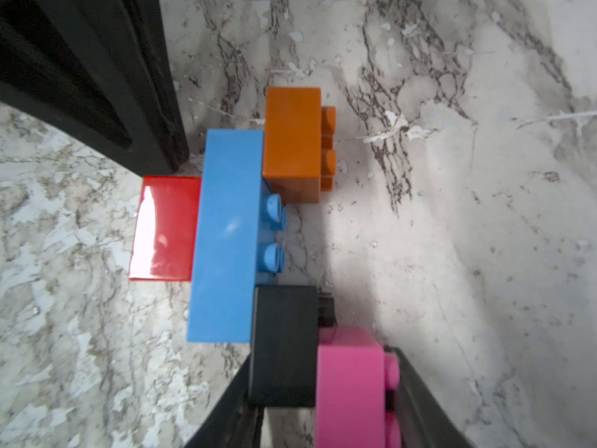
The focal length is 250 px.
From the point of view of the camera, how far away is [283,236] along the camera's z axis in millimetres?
110

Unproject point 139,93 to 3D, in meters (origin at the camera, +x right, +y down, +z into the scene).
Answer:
(-0.046, -0.035, 0.076)

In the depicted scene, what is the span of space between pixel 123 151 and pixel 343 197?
0.083 metres

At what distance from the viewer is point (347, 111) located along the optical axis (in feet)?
0.391

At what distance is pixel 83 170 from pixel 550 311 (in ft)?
0.700

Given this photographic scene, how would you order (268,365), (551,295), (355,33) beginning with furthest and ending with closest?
1. (355,33)
2. (551,295)
3. (268,365)

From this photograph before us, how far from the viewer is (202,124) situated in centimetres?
12.3

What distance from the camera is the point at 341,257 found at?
0.352 feet

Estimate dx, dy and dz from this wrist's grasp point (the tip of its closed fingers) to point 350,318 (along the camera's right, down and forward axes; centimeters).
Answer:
(1.3, -1.4, 0.7)

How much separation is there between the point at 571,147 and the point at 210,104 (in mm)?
173

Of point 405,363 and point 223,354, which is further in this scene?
point 223,354

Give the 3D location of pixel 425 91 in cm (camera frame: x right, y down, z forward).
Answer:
(6.3, -6.1, 11.8)

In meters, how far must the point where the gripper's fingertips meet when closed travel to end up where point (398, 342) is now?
0.033

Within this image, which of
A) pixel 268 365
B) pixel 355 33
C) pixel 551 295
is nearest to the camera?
pixel 268 365

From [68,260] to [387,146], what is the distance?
0.148 metres

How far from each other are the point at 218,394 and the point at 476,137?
154mm

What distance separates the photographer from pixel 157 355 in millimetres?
106

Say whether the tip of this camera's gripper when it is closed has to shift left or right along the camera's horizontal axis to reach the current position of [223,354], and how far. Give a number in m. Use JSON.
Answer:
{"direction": "left", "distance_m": 0.039}

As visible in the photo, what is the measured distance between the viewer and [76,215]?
0.393 feet

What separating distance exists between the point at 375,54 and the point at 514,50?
0.072m

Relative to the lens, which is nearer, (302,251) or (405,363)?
(405,363)

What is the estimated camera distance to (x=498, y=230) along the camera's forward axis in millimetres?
104

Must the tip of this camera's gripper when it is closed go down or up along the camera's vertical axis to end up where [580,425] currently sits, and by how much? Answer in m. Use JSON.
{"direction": "down", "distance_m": 0.023}

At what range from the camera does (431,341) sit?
3.87 inches

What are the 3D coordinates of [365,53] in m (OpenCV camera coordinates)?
(0.034, -0.081, 0.124)

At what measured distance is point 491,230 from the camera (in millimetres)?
104

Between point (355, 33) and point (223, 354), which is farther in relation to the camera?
point (355, 33)
